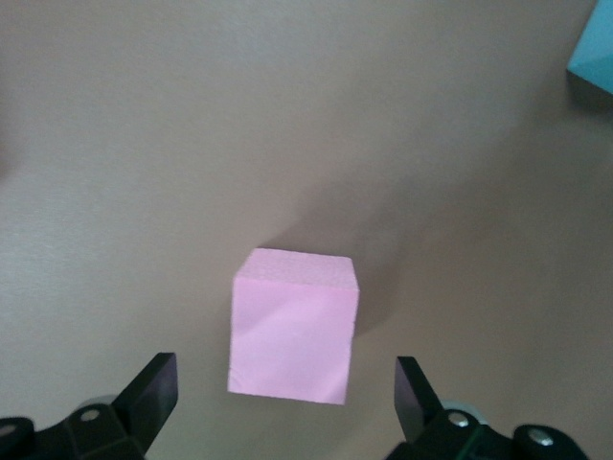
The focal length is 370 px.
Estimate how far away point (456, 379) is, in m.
0.270
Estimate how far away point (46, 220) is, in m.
0.212
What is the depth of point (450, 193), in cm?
24.2
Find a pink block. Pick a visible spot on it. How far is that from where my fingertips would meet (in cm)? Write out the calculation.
Where the fingertips would meet: pixel (286, 374), depth ≈ 16.4 cm
Pink block: pixel (294, 299), depth ≈ 17.5 cm
Ahead = object depth − fingertip depth = 17.5 − 16.4 = 1.1 cm
Right of the fingertips ≈ 0.3 cm
Down from the fingertips ≈ -3.2 cm
Distance = √(ahead² + right² + down²) = √(1.1² + 0.3² + (-3.2)²) = 3.4 cm
